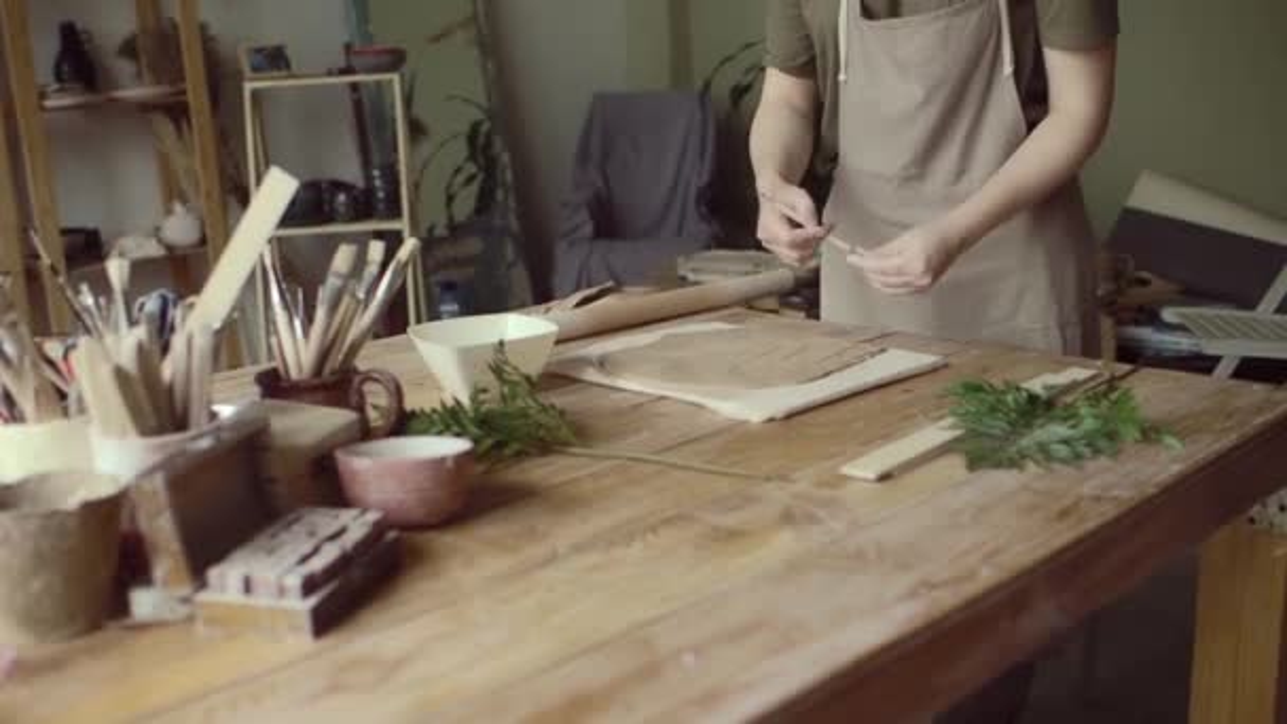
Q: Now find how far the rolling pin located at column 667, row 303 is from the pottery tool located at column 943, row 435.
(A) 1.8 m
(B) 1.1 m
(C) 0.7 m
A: C
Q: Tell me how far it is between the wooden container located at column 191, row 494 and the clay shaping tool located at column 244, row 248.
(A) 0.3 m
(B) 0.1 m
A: A
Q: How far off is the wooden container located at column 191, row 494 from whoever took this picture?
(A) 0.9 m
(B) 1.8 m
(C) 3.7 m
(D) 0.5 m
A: B
